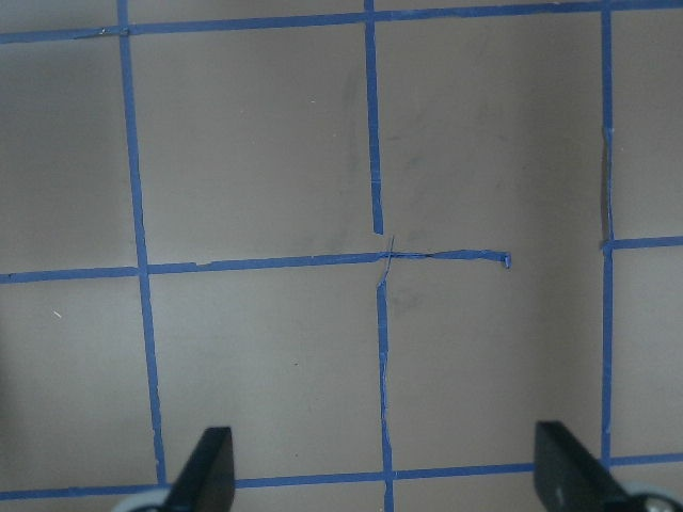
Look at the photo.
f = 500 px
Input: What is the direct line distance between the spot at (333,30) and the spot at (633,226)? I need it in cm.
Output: 36.0 cm
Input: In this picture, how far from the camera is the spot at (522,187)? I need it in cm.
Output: 49.8 cm
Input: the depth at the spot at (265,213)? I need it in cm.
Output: 49.9 cm
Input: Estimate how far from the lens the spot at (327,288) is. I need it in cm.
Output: 50.8 cm
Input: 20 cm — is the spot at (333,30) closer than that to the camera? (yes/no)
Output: no
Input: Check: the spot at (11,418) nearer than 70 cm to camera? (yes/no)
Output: yes
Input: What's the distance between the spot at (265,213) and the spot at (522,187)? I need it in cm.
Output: 26.0 cm
